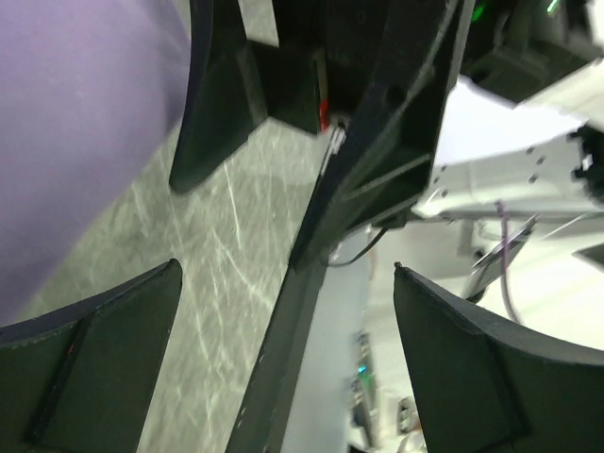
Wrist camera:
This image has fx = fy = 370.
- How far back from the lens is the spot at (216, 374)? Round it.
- About 12 inches.
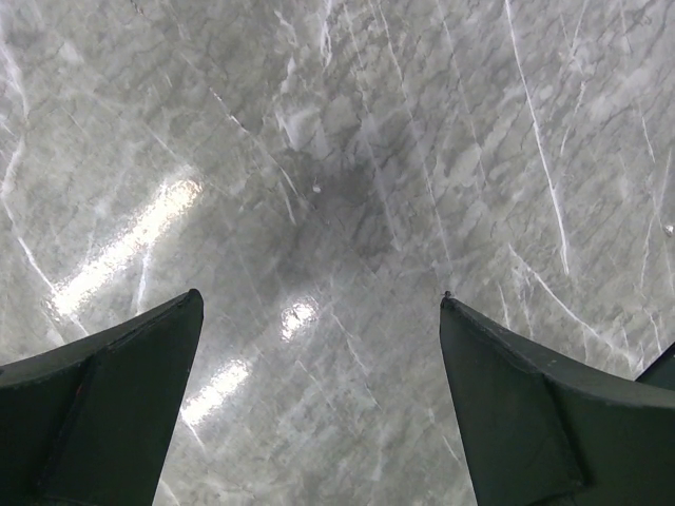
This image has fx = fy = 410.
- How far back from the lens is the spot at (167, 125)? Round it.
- About 8 inches.
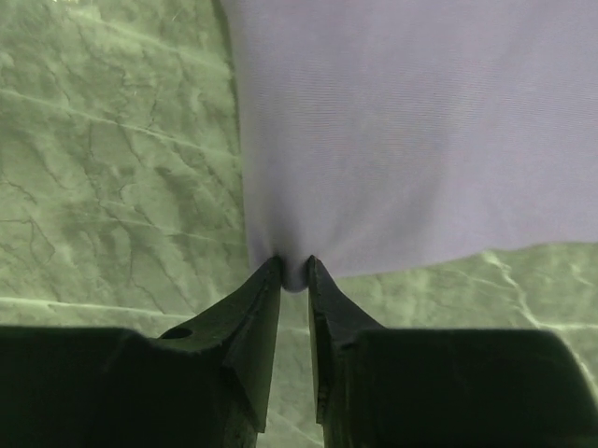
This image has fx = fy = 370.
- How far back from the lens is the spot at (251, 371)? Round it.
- About 3 inches.
